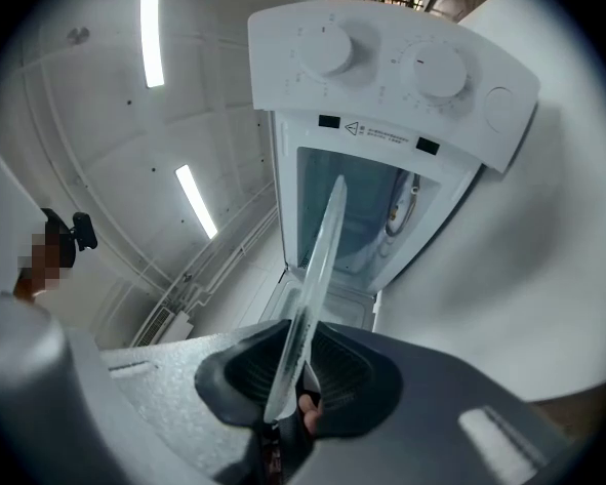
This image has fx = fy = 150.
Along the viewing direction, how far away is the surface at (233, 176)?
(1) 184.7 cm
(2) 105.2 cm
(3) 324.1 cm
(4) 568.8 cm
3

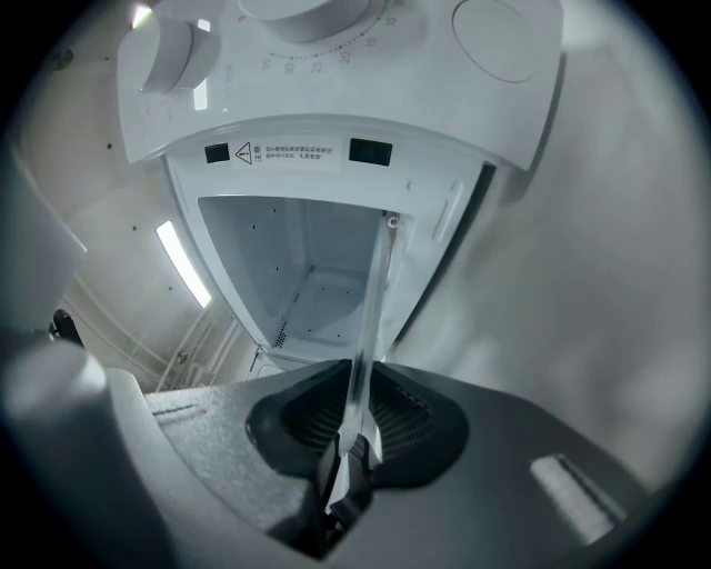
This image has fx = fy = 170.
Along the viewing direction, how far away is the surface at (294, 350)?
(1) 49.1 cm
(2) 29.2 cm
2

